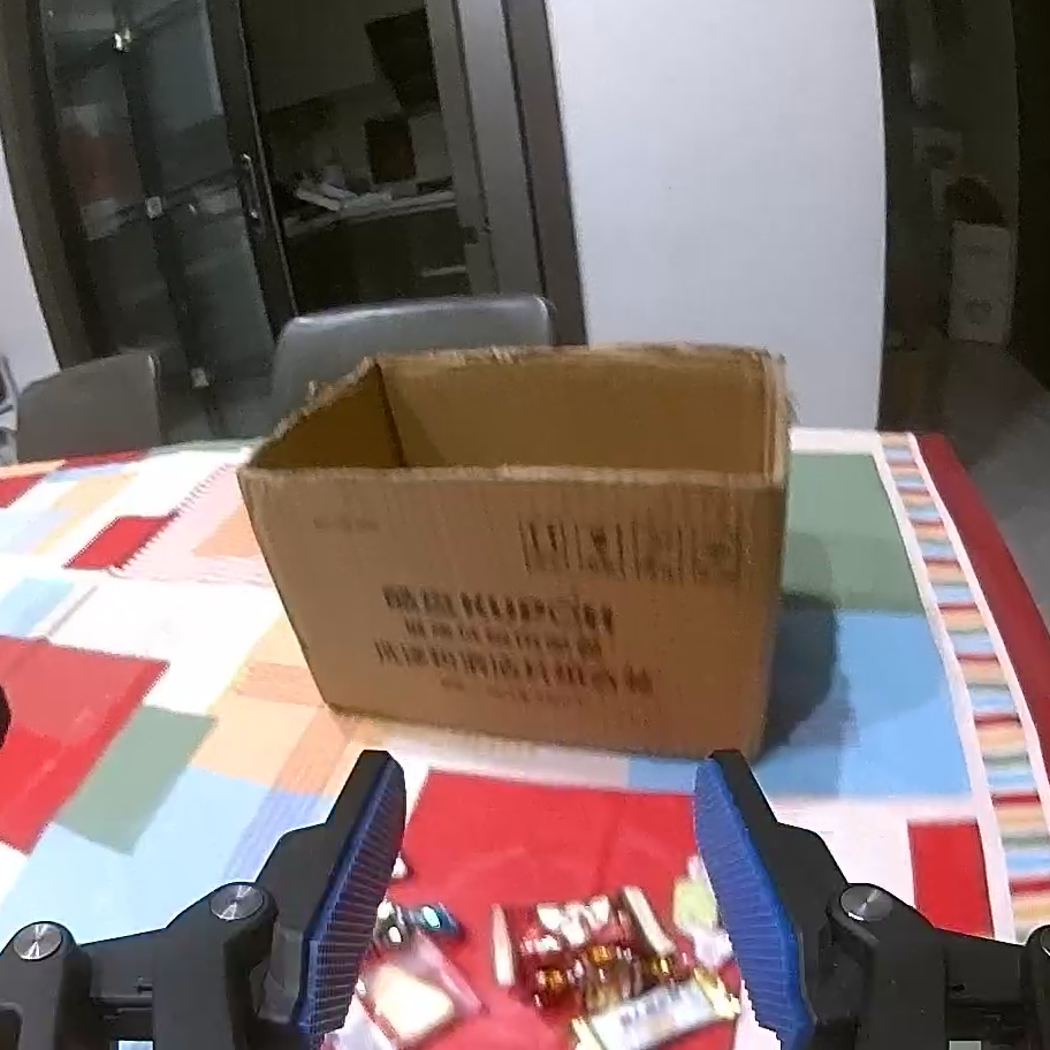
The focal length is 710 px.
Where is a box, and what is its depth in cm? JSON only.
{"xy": [516, 542], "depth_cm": 26.8}
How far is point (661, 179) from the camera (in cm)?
115.6
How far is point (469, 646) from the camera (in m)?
0.312
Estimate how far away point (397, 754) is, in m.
0.351
